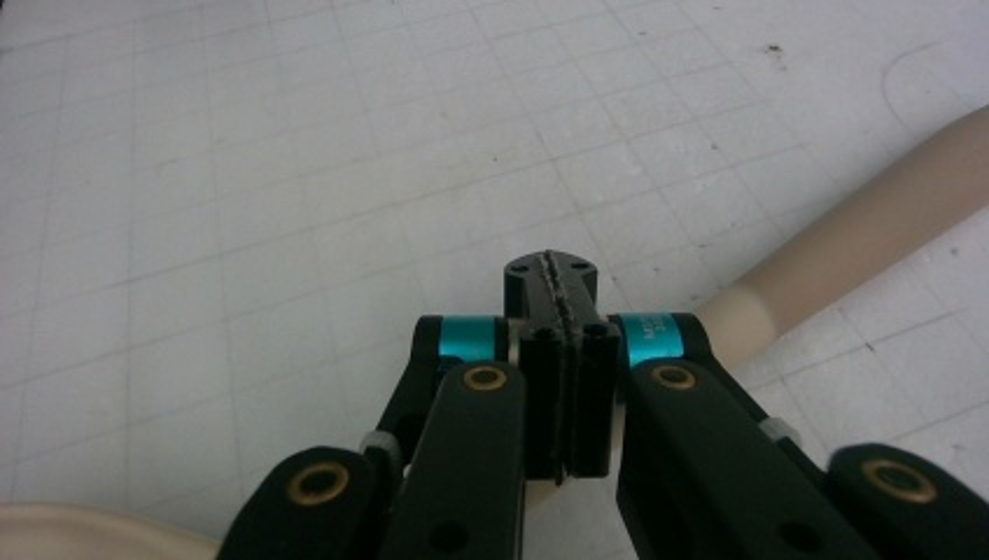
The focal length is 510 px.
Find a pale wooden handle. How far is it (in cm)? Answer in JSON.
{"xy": [929, 192], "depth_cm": 12.8}
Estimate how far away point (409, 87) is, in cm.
16.6
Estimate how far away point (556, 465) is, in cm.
7.8
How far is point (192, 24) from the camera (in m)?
0.19
